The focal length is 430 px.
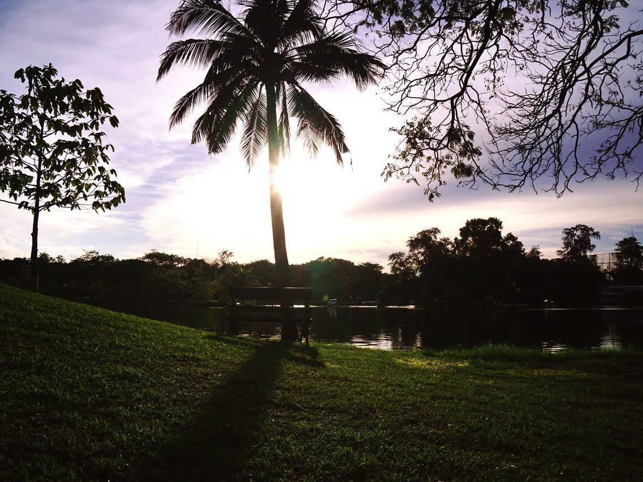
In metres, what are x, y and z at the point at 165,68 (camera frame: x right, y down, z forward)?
(-4.98, -5.53, 13.59)

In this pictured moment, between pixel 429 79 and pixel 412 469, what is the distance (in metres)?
6.10

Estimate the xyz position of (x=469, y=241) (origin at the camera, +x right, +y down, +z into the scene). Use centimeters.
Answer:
(2190, 8, 6444)

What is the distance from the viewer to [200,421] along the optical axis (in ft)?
14.1

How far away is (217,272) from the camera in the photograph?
253 feet

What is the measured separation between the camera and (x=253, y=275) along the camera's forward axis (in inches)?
3093

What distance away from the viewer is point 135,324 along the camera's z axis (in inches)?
336

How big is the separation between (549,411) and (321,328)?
910 inches

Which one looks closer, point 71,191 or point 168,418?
point 168,418

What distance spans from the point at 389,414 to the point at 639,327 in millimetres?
31995

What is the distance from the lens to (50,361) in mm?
5118

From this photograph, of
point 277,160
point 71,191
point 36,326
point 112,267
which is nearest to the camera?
point 36,326

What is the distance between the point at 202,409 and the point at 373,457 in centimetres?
189

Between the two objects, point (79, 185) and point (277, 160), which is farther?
point (277, 160)

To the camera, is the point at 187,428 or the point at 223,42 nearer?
the point at 187,428

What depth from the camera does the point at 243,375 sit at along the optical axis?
20.2ft

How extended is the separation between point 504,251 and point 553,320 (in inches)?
1000

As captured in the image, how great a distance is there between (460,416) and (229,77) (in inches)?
458

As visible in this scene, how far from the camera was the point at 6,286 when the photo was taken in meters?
10.0

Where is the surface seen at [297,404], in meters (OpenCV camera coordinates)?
(-0.29, 1.97, 5.17)

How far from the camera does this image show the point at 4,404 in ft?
12.5

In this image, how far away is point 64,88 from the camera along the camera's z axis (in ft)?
24.8

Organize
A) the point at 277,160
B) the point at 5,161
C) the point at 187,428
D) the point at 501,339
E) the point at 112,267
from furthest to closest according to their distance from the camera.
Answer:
the point at 112,267 > the point at 501,339 > the point at 277,160 > the point at 5,161 > the point at 187,428
